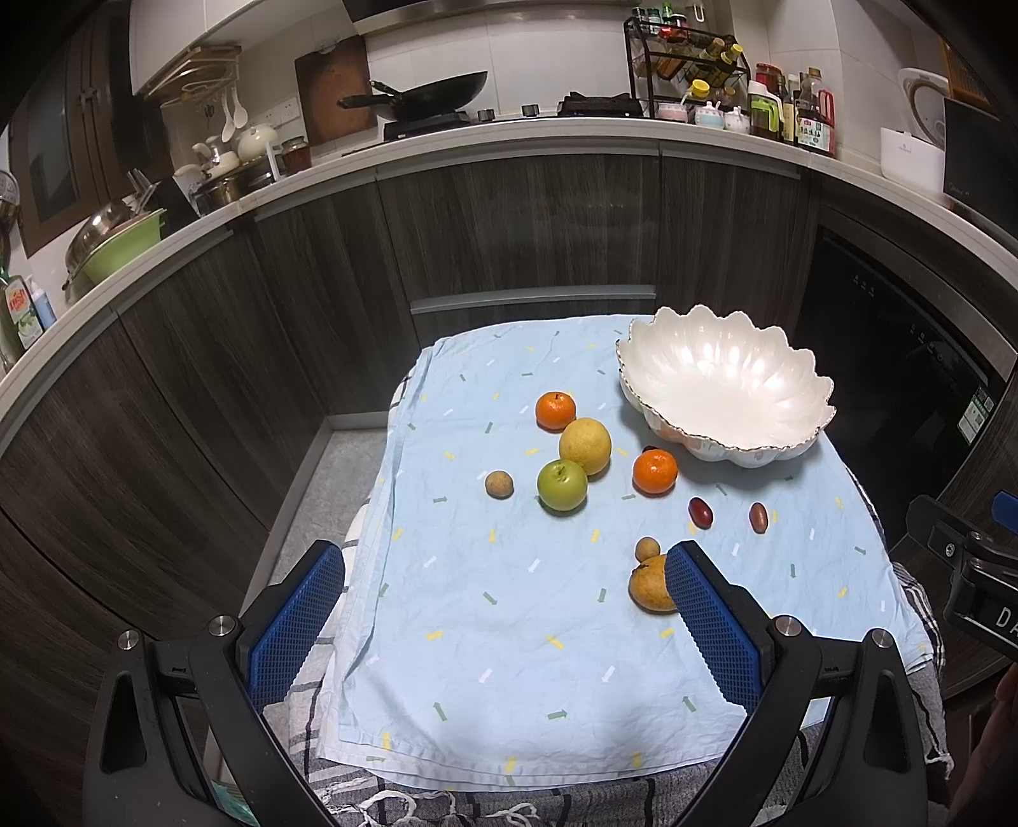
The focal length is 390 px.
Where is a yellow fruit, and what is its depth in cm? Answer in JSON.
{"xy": [586, 446], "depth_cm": 37.6}
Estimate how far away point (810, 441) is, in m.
0.30
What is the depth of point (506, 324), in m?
0.65
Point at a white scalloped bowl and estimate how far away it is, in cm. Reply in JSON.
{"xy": [726, 395], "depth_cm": 45.7}
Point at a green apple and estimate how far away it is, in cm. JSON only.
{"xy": [561, 484], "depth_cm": 35.5}
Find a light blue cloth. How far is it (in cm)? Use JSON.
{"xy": [510, 622], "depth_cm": 29.9}
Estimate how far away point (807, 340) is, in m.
0.75
